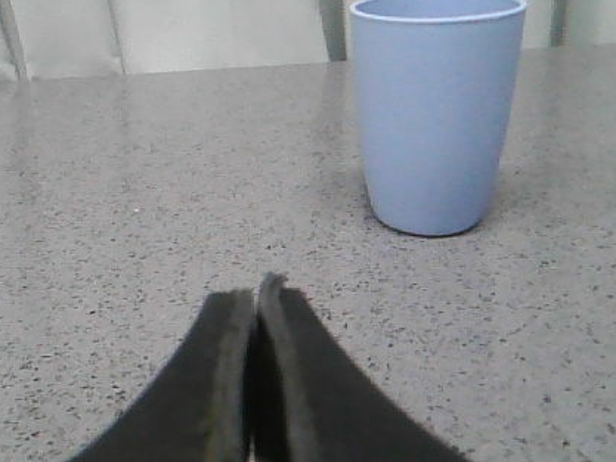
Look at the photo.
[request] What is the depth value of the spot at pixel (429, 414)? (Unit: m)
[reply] Close to 0.244 meters.
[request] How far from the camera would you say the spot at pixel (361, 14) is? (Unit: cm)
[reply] Approximately 31.6 centimeters.
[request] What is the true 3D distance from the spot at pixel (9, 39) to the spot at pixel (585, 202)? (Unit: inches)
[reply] Estimated: 20.4 inches.
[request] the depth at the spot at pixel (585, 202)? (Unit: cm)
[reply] About 39.0 centimeters from the camera.
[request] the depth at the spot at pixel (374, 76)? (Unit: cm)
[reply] Looks like 32.2 centimeters.
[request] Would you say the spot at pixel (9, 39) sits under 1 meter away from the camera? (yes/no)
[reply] Yes.
